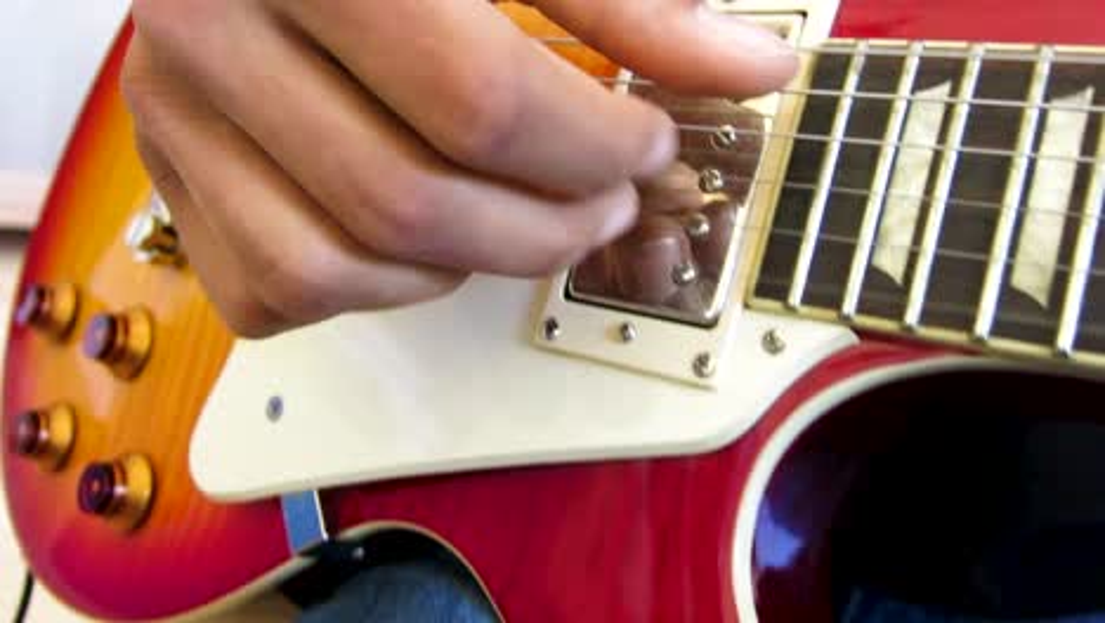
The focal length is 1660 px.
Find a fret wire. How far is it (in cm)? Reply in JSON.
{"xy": [1011, 199], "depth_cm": 30.5}
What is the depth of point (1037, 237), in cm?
30.1
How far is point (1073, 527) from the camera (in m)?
0.35
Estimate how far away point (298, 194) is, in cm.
30.6
